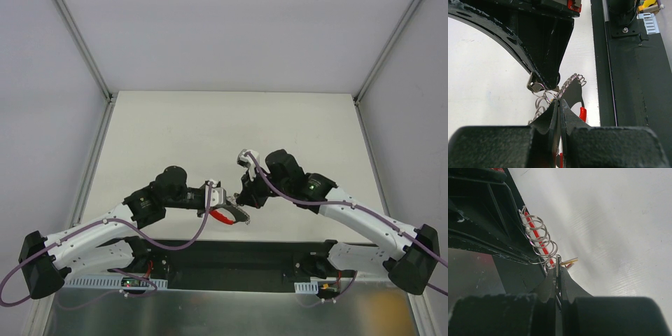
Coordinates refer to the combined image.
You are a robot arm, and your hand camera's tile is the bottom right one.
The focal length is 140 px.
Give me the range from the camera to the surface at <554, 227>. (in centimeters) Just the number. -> 34.4
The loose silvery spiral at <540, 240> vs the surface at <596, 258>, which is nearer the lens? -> loose silvery spiral at <540, 240>
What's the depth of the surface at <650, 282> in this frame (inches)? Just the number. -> 10.6
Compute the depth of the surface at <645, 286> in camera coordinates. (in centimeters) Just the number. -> 27.1
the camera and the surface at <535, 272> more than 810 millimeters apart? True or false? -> false
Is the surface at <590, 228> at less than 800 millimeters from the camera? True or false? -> true
